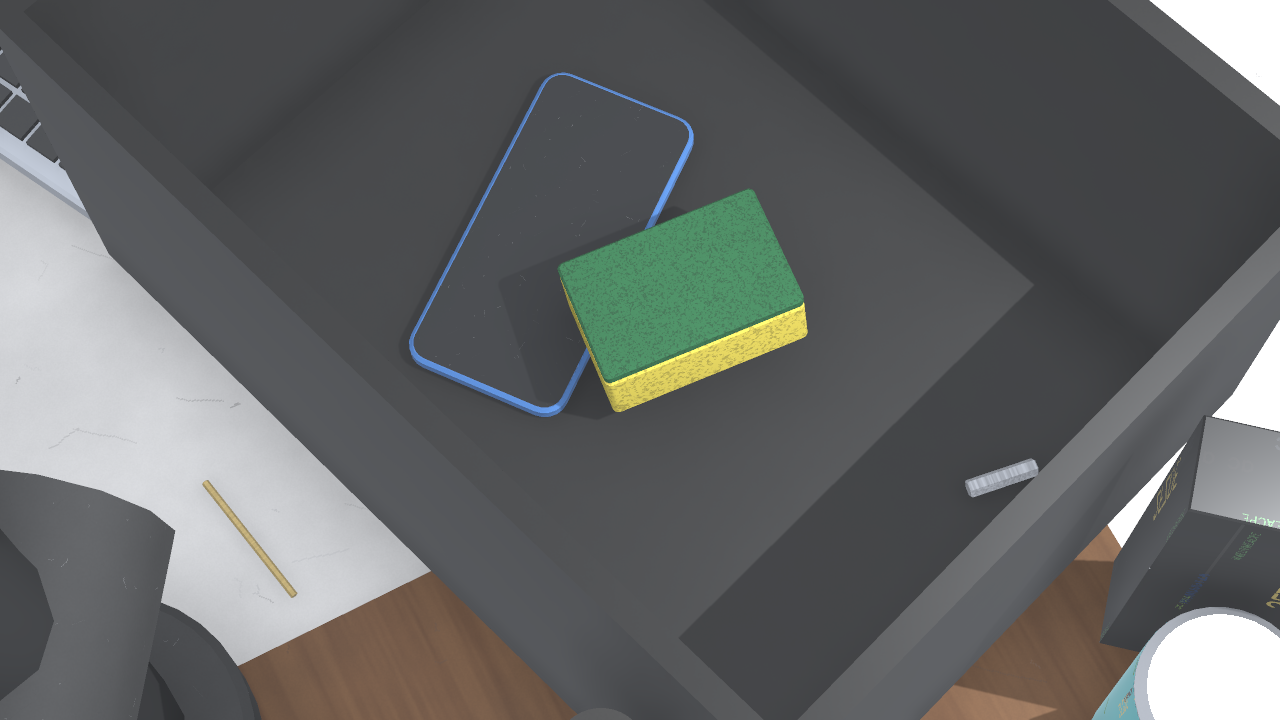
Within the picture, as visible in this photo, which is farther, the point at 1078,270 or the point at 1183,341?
the point at 1078,270

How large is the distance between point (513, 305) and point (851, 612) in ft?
0.65

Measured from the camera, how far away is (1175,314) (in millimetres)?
1028

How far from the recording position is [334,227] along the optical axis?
43.12 inches

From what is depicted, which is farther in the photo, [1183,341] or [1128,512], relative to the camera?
[1128,512]

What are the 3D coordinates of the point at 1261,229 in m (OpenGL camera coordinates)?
(0.234, 0.049, -0.923)

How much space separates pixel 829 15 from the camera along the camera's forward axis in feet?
3.53

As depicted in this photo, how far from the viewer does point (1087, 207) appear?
101.9cm

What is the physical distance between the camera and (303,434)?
103.8 cm

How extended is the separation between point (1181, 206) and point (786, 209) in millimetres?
202

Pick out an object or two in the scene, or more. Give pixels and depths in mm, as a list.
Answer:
- phone (537, 222): 1086 mm

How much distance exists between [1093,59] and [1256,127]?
0.257ft

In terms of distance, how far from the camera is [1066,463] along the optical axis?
2.705 feet

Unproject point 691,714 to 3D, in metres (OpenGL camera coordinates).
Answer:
(0.017, -0.119, -0.822)

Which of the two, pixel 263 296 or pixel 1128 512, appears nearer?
pixel 263 296

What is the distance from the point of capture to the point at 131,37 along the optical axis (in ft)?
3.15

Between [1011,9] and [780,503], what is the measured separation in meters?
0.24

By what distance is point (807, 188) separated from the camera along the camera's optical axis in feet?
3.61
